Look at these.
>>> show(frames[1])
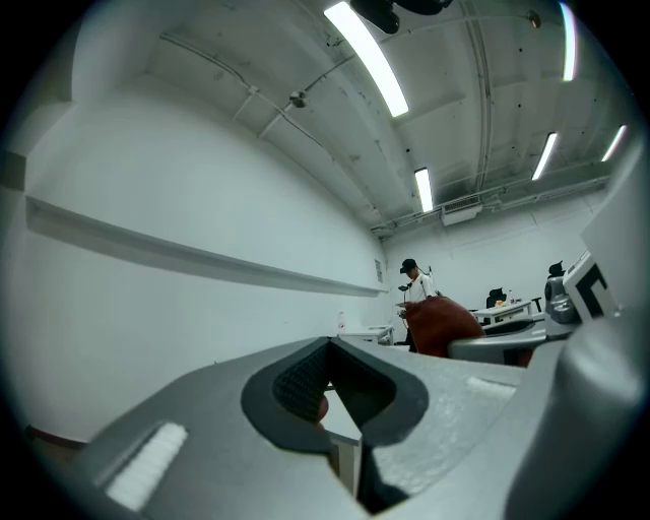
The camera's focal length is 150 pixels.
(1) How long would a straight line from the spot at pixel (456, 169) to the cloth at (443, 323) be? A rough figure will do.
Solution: 3.6 meters.
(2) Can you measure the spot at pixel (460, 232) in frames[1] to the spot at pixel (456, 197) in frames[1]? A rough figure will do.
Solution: 0.9 meters.
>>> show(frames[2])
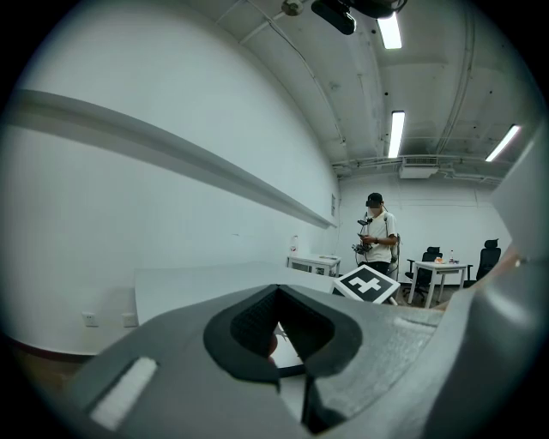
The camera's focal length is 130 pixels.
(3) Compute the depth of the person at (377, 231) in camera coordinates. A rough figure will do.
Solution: 1.2 meters.
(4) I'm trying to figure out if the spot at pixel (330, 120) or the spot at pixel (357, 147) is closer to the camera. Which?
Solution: The spot at pixel (330, 120).
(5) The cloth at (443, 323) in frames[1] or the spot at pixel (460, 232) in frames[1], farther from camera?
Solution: The spot at pixel (460, 232) in frames[1].
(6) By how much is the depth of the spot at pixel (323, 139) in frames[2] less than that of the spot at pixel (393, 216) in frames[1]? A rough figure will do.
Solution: 1.3 meters.
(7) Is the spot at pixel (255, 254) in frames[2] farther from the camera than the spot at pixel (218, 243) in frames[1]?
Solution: Yes.
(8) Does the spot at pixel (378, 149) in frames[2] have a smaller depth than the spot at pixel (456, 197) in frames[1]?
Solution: Yes.
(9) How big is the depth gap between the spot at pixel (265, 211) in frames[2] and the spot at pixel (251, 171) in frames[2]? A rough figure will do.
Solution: 0.3 meters.
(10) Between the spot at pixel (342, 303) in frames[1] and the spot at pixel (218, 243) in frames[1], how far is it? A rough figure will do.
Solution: 1.8 meters.
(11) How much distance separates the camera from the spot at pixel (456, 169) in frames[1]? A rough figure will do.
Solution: 2.1 meters.
